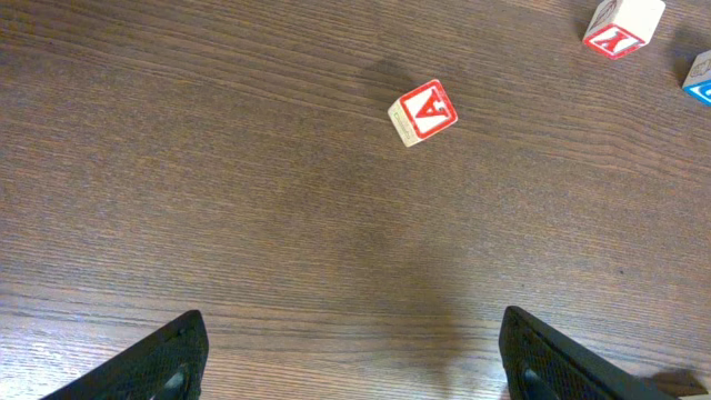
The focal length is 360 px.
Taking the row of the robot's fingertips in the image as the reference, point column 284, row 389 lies below it.
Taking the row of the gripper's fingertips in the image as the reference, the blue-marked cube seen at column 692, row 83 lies above it.
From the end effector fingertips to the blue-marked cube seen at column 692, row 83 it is 33.9 centimeters.
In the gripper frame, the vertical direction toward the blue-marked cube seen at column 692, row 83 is up.
